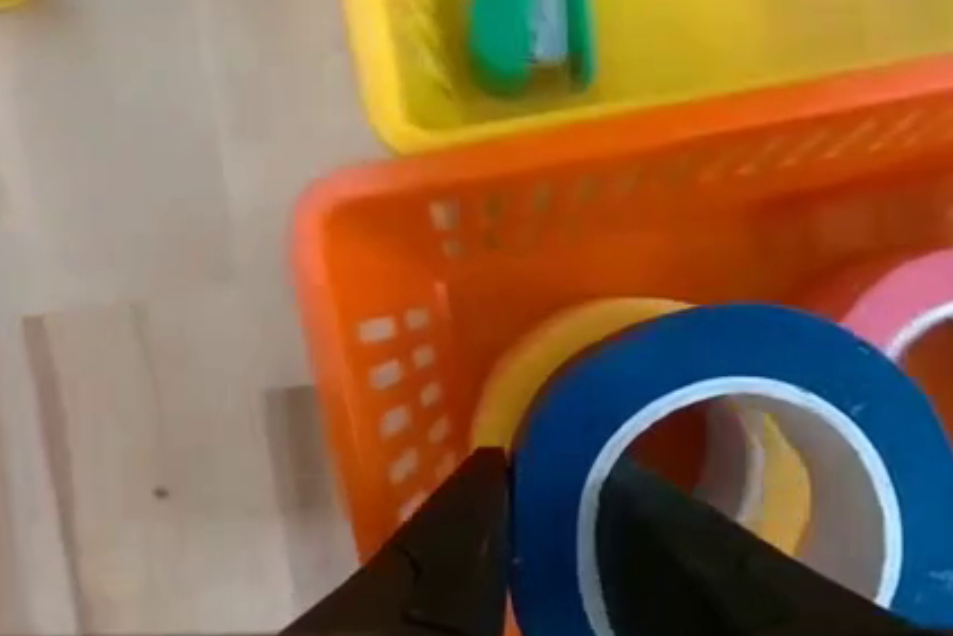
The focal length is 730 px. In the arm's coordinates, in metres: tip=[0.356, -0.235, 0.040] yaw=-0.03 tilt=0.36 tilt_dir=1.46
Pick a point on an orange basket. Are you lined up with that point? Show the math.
Orange basket: at (864, 192)
Where the gripper would land: (561, 474)
Error right in the picture ≈ 0.067 m
Error up in the picture ≈ 0.051 m
Picture right, in the arm's axes = (cos(yaw), sin(yaw)) = (cos(-0.03), sin(-0.03)) = (1.000, -0.030)
Picture up, in the arm's axes = (-sin(yaw), cos(yaw)) = (0.030, 1.000)
Move = error right · picture right + error up · picture up = 0.067 · (1.000, -0.030) + 0.051 · (0.030, 1.000) = (0.069, 0.049) m
Goal = tip + move = (0.356, -0.235) + (0.069, 0.049) = (0.425, -0.186) m
Distance to move = √(0.069² + 0.049²) = 0.085 m
Lined up (within 0.02 m)? 0.085 ≥ 0.02, so no
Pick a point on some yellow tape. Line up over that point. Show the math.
Yellow tape: at (782, 526)
Where the gripper would land: (561, 474)
Error right in the picture ≈ 0.034 m
Error up in the picture ≈ -0.009 m
Picture right, in the arm's axes = (cos(yaw), sin(yaw)) = (cos(-0.03), sin(-0.03)) = (1.000, -0.030)
Picture up, in the arm's axes = (-sin(yaw), cos(yaw)) = (0.030, 1.000)
Move = error right · picture right + error up · picture up = 0.034 · (1.000, -0.030) + (-0.009) · (0.030, 1.000) = (0.034, -0.010) m
Goal = tip + move = (0.356, -0.235) + (0.034, -0.010) = (0.390, -0.245) m
Distance to move = √(0.034² + (-0.010)²) = 0.035 m
Already lined up (within 0.02 m)? 0.035 ≥ 0.02, so no
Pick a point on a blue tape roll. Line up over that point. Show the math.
Blue tape roll: at (758, 352)
Where the gripper would land: (561, 474)
Error right in the picture ≈ 0.023 m
Error up in the picture ≈ 0.018 m
Picture right, in the arm's axes = (cos(yaw), sin(yaw)) = (cos(-0.03), sin(-0.03)) = (1.000, -0.030)
Picture up, in the arm's axes = (-sin(yaw), cos(yaw)) = (0.030, 1.000)
Move = error right · picture right + error up · picture up = 0.023 · (1.000, -0.030) + 0.018 · (0.030, 1.000) = (0.024, 0.017) m
Goal = tip + move = (0.356, -0.235) + (0.024, 0.017) = (0.380, -0.218) m
Distance to move = √(0.024² + 0.017²) = 0.029 m
Already lined up (within 0.02 m)? 0.029 ≥ 0.02, so no
